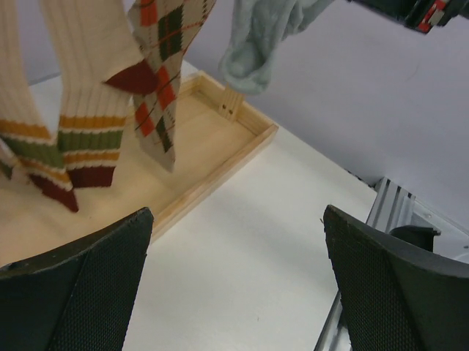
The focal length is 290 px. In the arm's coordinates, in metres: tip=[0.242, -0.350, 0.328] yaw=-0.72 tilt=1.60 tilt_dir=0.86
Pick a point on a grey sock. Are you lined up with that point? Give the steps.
Grey sock: pixel (260, 37)
Where the gripper would land if it went straight down: (173, 343)
Gap right in the picture: about 0.014 m
Gap up in the picture: about 0.167 m
Picture right, in the arm's axes = (cos(yaw), sin(yaw)) = (cos(-0.72), sin(-0.72)) = (0.752, -0.659)
Picture up, in the arm's axes = (-sin(yaw), cos(yaw)) = (0.659, 0.752)
Move = gap right * picture right + gap up * picture up = 0.014 * (0.752, -0.659) + 0.167 * (0.659, 0.752) = (0.121, 0.116) m
New position = tip + move = (0.242, -0.350) + (0.121, 0.116) = (0.363, -0.234) m
Distance to move = sqrt(0.121^2 + 0.116^2) = 0.168 m
Lined up (within 0.02 m)? 0.168 >= 0.02, so no
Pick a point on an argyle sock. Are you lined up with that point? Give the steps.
Argyle sock: pixel (165, 66)
Where the gripper would land if it went straight down: (173, 343)
Gap right in the picture: about -0.065 m
Gap up in the picture: about 0.189 m
Picture right, in the arm's axes = (cos(yaw), sin(yaw)) = (cos(-0.72), sin(-0.72)) = (0.752, -0.659)
Picture up, in the arm's axes = (-sin(yaw), cos(yaw)) = (0.659, 0.752)
Move = gap right * picture right + gap up * picture up = -0.065 * (0.752, -0.659) + 0.189 * (0.659, 0.752) = (0.076, 0.185) m
New position = tip + move = (0.242, -0.350) + (0.076, 0.185) = (0.318, -0.165) m
Distance to move = sqrt(0.076^2 + 0.185^2) = 0.200 m
Lined up (within 0.02 m)? 0.200 >= 0.02, so no
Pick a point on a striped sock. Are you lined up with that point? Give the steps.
Striped sock: pixel (80, 110)
Where the gripper would land if it went straight down: (173, 343)
Gap right in the picture: about -0.141 m
Gap up in the picture: about 0.161 m
Picture right, in the arm's axes = (cos(yaw), sin(yaw)) = (cos(-0.72), sin(-0.72)) = (0.752, -0.659)
Picture up, in the arm's axes = (-sin(yaw), cos(yaw)) = (0.659, 0.752)
Move = gap right * picture right + gap up * picture up = -0.141 * (0.752, -0.659) + 0.161 * (0.659, 0.752) = (0.000, 0.214) m
New position = tip + move = (0.242, -0.350) + (0.000, 0.214) = (0.242, -0.136) m
Distance to move = sqrt(0.000^2 + 0.214^2) = 0.214 m
Lined up (within 0.02 m)? 0.214 >= 0.02, so no
